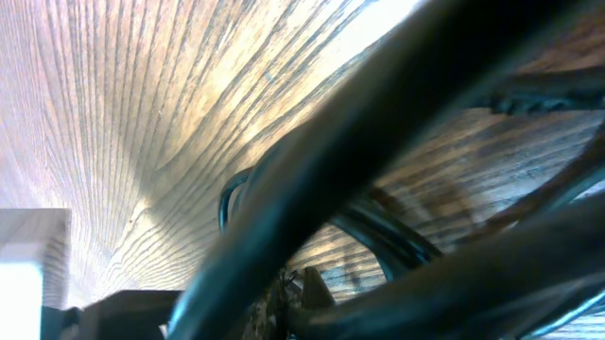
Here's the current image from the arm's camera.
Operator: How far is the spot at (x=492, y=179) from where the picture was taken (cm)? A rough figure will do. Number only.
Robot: 8
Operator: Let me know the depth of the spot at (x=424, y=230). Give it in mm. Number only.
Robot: 99
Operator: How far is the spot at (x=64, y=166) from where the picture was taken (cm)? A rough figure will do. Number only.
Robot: 31
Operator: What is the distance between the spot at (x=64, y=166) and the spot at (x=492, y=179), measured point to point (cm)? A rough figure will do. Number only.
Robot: 37
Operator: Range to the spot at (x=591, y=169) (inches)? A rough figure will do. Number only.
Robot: 3
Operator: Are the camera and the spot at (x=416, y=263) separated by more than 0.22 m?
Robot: No.
